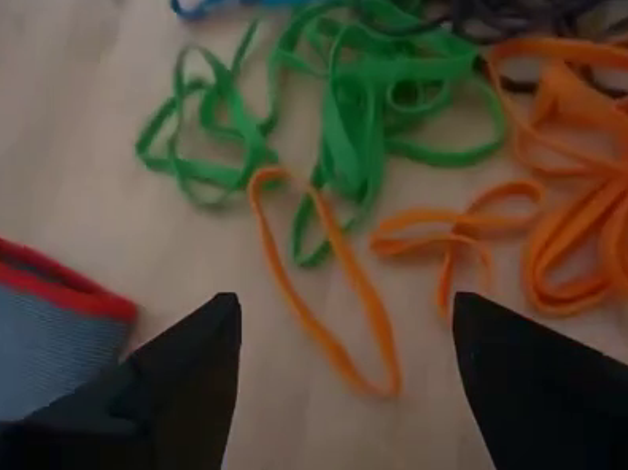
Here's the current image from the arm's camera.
- lens-to-pixel (46, 78) distance: 0.25 m
- pixel (487, 11) depth estimate: 0.17 m
- pixel (388, 35) depth value: 0.18 m
- d(pixel (487, 11), pixel (256, 302)): 0.12 m
- estimated 3D distance, pixel (318, 261) to pixel (193, 132): 0.08 m
- farther one between pixel (318, 261) and pixel (193, 132): pixel (193, 132)
- pixel (360, 51) depth: 0.18 m
